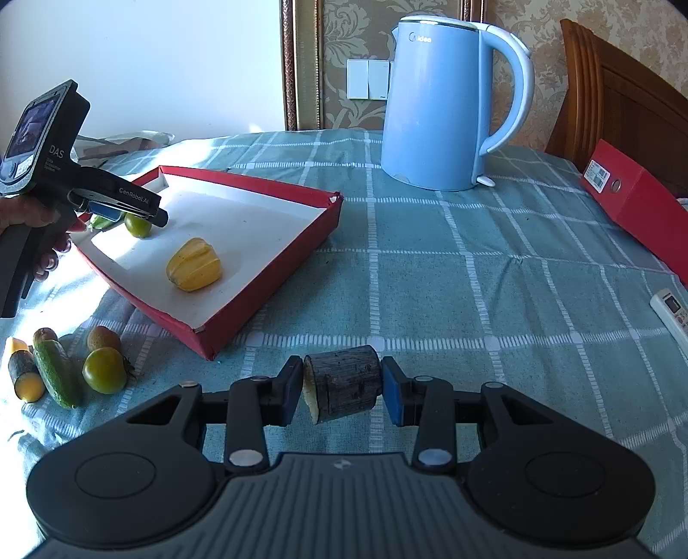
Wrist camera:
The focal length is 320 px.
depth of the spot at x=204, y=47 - 53 centimeters
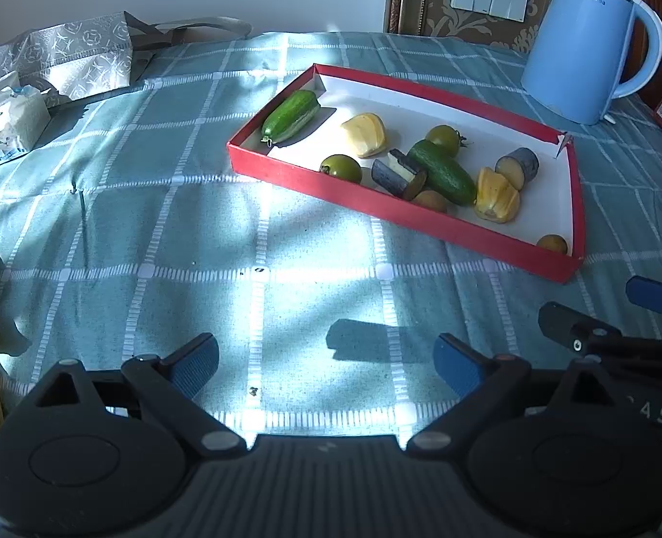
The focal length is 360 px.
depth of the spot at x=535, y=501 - 4 centimeters
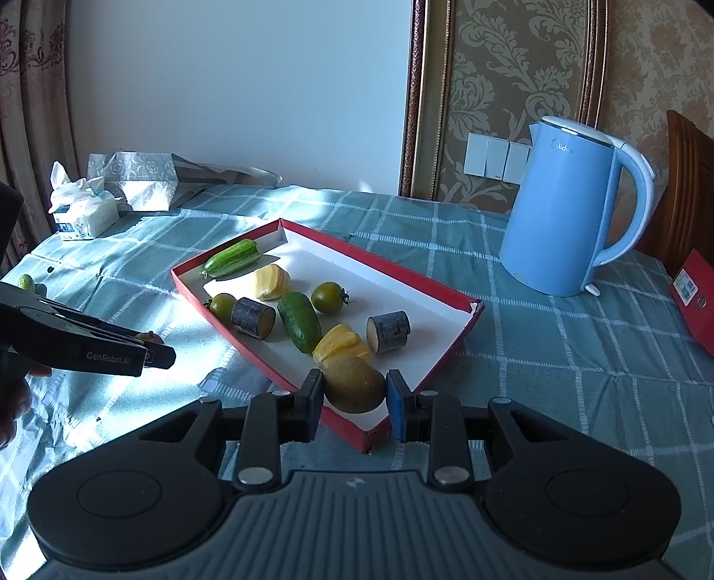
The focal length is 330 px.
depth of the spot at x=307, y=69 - 62 centimeters
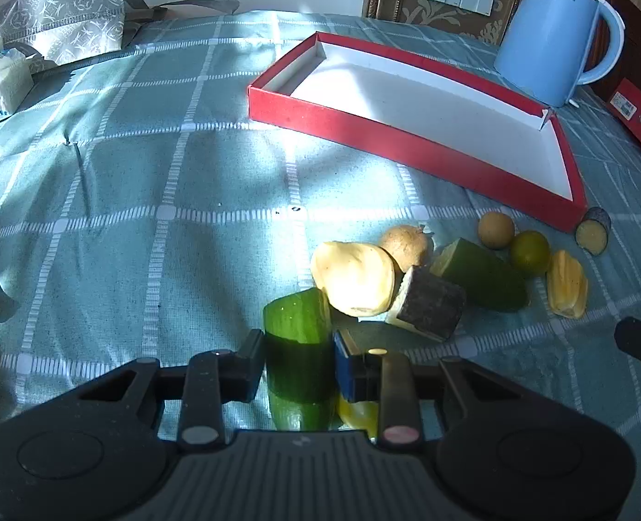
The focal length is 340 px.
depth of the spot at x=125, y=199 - 21 centimeters
